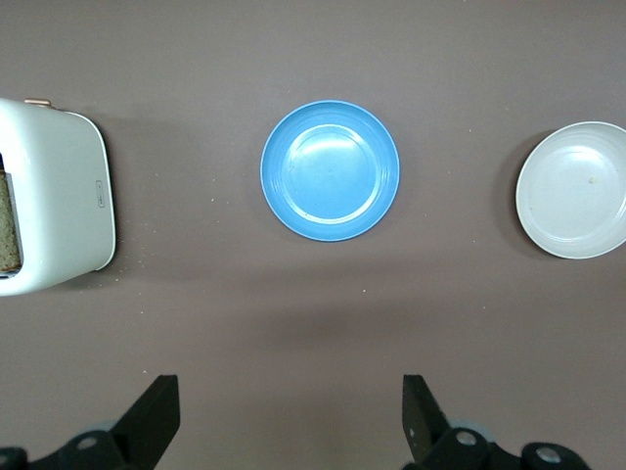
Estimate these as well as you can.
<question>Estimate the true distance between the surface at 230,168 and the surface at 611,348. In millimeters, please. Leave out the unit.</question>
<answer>671</answer>
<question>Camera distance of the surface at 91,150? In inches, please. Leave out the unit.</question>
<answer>20.2</answer>
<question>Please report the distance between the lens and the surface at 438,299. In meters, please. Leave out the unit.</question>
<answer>0.597</answer>
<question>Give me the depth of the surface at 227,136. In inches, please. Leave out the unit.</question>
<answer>22.0</answer>
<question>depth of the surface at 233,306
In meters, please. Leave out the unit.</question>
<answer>0.600</answer>
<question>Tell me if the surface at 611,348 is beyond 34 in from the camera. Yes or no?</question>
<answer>no</answer>
